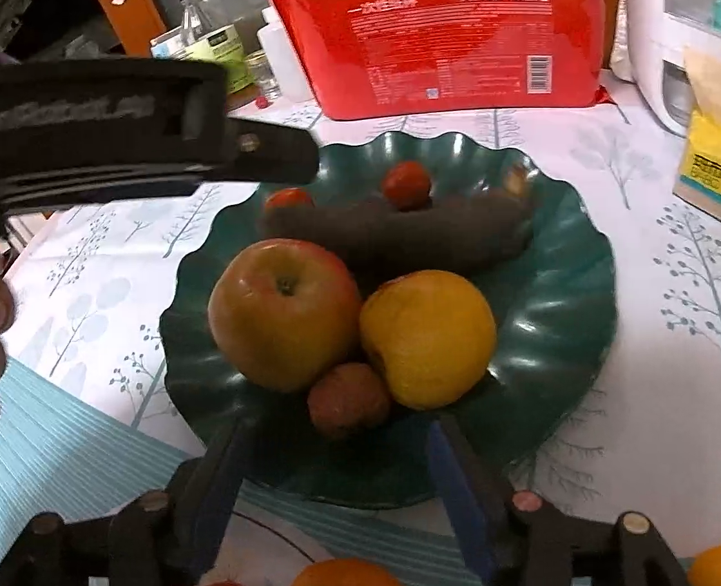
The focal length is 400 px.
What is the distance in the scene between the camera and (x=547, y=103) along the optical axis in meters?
0.307

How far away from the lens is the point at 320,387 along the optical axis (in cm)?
14.7

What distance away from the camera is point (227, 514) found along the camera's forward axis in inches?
3.38

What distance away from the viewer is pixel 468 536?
7.6 centimetres

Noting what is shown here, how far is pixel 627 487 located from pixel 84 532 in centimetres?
18.3

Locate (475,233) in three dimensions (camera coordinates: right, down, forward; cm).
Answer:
(5.7, -3.0, 18.9)

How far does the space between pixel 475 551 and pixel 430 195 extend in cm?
21.2

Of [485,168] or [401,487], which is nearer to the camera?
[401,487]

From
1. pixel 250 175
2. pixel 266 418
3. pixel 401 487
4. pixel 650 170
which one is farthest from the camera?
pixel 650 170

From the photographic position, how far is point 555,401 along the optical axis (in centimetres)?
13.0

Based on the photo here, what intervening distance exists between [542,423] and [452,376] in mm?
39

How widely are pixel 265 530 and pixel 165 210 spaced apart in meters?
0.312

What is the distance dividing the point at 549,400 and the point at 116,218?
1.421 ft

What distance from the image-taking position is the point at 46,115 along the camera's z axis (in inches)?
1.73

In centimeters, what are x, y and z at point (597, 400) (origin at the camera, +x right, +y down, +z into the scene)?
(10.5, 4.5, 14.5)

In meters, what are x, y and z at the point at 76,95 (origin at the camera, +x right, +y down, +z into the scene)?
(-0.046, -0.034, 0.047)

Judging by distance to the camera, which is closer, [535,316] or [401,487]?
[401,487]

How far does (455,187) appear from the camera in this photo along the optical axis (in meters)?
0.243

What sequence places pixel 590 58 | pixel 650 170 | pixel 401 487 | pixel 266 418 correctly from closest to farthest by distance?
pixel 401 487 → pixel 266 418 → pixel 650 170 → pixel 590 58

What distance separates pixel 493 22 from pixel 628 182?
0.161 m

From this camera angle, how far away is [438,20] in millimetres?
257

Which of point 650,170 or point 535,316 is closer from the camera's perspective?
point 535,316

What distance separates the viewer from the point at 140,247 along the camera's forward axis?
312 millimetres
